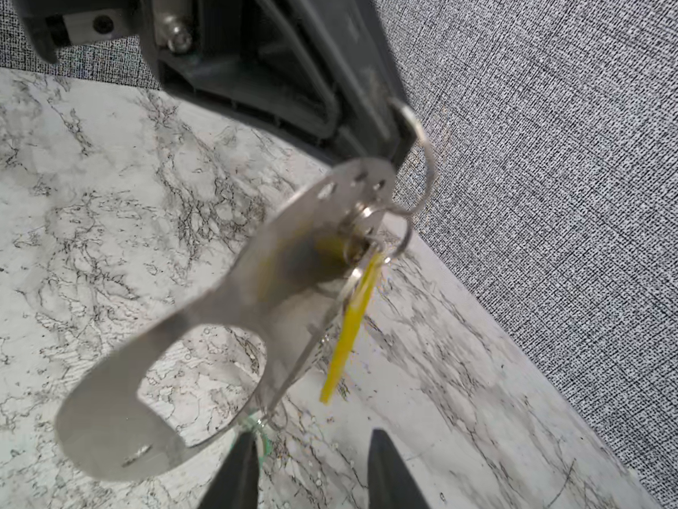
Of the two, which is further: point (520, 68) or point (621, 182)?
point (520, 68)

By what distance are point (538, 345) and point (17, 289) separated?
2.115 ft

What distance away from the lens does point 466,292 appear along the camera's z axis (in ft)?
2.05

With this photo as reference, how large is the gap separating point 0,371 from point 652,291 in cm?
67.4

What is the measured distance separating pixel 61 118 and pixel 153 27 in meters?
0.49

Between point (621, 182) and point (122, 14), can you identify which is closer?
point (122, 14)

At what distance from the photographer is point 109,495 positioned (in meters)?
0.25

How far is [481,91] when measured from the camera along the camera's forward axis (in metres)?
0.63

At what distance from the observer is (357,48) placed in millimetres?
74

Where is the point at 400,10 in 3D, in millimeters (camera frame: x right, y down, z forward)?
(112, -424, 704)

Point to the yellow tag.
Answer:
(353,321)

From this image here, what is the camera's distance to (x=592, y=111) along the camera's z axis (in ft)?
1.74

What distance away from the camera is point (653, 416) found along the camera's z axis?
0.52 meters

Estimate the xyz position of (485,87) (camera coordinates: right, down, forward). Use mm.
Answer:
(232, -251, 622)

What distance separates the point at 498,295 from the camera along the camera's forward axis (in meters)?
0.64

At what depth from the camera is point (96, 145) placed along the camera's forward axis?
1.510ft

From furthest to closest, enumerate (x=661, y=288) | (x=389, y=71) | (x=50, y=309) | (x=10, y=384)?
(x=661, y=288) > (x=50, y=309) > (x=10, y=384) > (x=389, y=71)

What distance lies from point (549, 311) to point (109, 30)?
63.1 cm
